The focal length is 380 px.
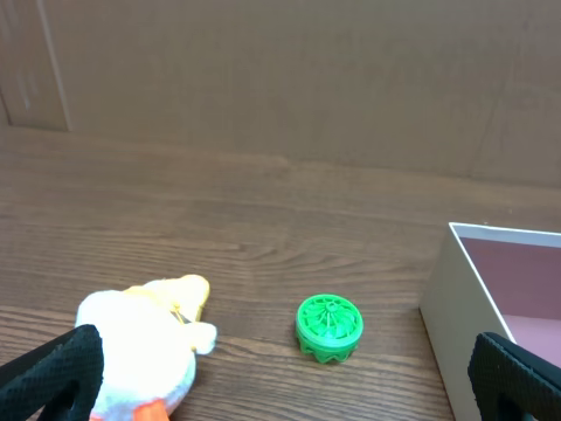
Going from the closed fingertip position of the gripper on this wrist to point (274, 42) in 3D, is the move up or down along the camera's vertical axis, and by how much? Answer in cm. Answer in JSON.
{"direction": "up", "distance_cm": 26.9}

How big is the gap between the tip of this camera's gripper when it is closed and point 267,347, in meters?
0.214

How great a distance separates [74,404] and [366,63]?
539 mm

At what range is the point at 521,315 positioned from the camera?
0.341 meters

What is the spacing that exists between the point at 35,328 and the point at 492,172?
62.3 centimetres

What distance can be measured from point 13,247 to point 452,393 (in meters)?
0.413

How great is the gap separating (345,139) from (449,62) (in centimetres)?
17.9

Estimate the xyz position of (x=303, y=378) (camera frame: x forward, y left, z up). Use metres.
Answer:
(0.274, -0.017, -0.122)

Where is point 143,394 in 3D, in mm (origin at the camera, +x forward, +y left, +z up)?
(199, 72, -97)

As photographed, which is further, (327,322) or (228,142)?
(228,142)

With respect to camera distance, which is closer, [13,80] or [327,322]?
[327,322]

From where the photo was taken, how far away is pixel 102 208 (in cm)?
45.2

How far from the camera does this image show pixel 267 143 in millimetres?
611

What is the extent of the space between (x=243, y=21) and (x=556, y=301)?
491 millimetres

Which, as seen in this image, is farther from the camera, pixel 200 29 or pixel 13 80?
pixel 13 80

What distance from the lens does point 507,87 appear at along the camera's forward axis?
0.526m

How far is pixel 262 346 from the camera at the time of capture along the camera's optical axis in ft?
0.973

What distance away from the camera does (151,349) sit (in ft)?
0.696

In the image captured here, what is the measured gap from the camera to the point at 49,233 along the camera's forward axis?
1.325 ft

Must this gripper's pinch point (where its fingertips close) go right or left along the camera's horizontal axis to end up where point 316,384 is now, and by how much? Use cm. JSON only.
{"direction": "right", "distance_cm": 2.5}

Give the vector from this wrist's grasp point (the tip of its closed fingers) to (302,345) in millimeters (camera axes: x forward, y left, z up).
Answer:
(194, -15, -69)

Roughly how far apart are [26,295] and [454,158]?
0.576 m

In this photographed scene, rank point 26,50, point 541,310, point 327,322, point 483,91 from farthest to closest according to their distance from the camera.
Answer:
point 26,50 > point 483,91 > point 541,310 > point 327,322

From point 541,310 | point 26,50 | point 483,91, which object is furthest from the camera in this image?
point 26,50

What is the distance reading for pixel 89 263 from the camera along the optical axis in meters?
0.366

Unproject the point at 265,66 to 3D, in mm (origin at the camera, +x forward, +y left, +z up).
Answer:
(550, 21, 209)

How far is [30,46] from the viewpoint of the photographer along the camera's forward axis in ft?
1.893
